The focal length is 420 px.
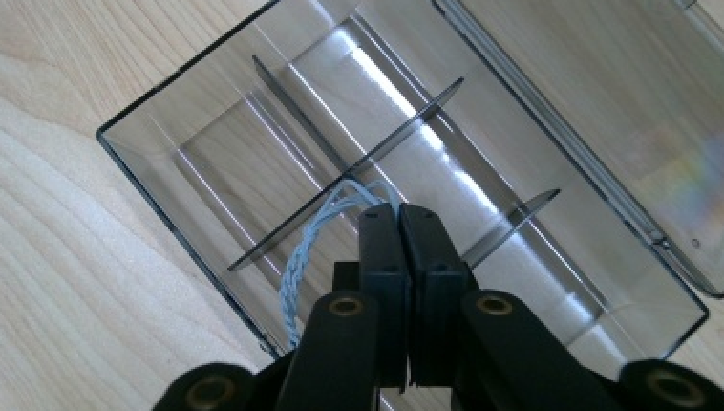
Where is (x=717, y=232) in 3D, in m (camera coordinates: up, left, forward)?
(-0.013, -0.166, 0.193)

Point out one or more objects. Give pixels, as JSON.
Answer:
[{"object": "pale blue braided cord", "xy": [304, 251]}, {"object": "divided clear plastic organiser box", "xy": [195, 159]}]

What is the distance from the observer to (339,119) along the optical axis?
0.19 m

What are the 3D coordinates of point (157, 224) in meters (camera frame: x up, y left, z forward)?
(-0.008, 0.089, 0.179)

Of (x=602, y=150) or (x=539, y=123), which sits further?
(x=602, y=150)

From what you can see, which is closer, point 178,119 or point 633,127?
point 178,119

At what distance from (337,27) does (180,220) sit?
11.2 cm

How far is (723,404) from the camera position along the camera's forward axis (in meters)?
0.05

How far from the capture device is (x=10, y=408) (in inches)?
6.62

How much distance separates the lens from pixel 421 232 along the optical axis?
0.09 m

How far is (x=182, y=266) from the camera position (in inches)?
7.01

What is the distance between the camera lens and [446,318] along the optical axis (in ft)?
0.25

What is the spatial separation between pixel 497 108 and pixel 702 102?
101 mm

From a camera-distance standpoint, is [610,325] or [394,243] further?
[610,325]

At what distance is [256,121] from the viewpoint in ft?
0.61

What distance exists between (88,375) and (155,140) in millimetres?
102

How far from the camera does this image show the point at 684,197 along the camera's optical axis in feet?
0.64

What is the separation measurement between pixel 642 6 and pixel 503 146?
0.331 ft
